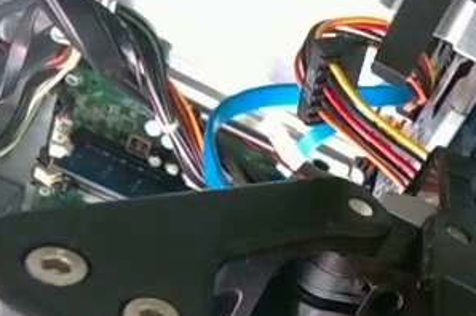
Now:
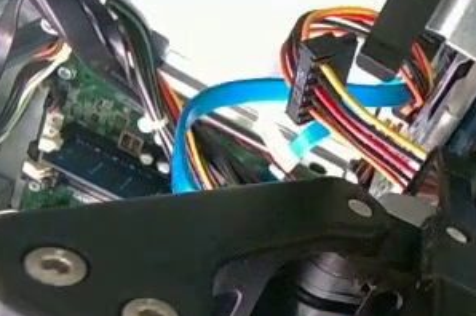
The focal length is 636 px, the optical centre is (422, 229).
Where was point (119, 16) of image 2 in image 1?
[128, 25]
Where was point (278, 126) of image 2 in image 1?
[285, 127]
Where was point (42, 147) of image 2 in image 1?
[53, 153]
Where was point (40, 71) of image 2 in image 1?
[48, 78]
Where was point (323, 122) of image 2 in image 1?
[330, 122]
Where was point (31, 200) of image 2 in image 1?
[41, 204]
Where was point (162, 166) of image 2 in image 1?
[170, 168]
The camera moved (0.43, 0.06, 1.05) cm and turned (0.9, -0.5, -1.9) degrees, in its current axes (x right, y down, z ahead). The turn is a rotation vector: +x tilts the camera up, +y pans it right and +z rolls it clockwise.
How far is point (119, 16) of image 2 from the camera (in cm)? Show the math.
Match in image 1: (128, 25)
Lens distortion: small
Without the rotation = (128, 25) rotated by (-0.9, 0.5, 1.9) degrees = (143, 27)
Parallax in x = 143 − 119 = 24 px
Pixels from centre = 143 − 422 = -279 px
Depth = (focal length × move right − pixels from centre × move ahead) ÷ parallax = (636 × 0.43 − (-279) × 1.05) ÷ 24 = (273.48 − (-292.95)) ÷ 24 = 566.43 ÷ 24 = 23.6 cm
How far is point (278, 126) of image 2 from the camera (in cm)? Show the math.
Match in image 1: (285, 127)
Lens distortion: small
Without the rotation = (285, 127) rotated by (-0.9, 0.5, 1.9) degrees = (294, 133)
Parallax in x = 294 − 278 = 16 px
Pixels from centre = 294 − 422 = -128 px
Depth = (focal length × move right − pixels from centre × move ahead) ÷ parallax = (636 × 0.43 − (-128) × 1.05) ÷ 16 = (273.48 − (-134.4)) ÷ 16 = 407.88 ÷ 16 = 25.5 cm
